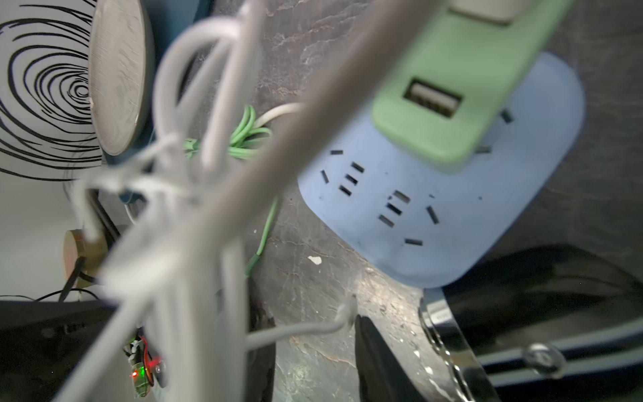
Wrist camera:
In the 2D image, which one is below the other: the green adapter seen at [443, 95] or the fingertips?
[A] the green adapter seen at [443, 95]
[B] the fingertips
B
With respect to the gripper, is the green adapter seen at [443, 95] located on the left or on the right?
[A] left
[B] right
B
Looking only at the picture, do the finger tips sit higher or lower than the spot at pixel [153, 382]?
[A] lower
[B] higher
B
